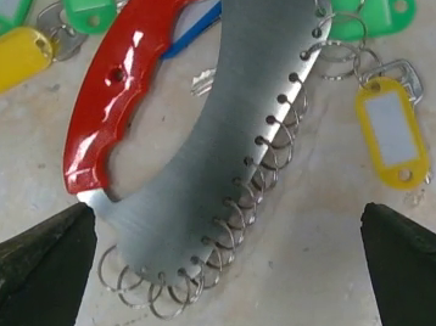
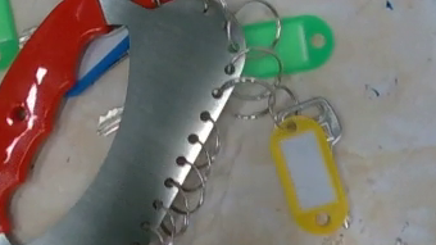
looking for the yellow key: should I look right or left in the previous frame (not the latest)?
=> right
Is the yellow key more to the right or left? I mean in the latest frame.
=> right
